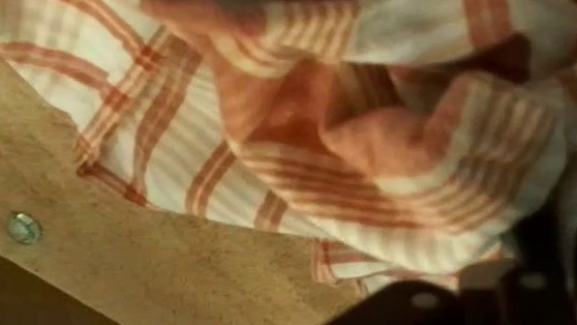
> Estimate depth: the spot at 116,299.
0.416 m
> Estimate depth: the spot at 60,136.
0.362 m
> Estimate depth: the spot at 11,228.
0.413 m
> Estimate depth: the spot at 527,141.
0.143 m
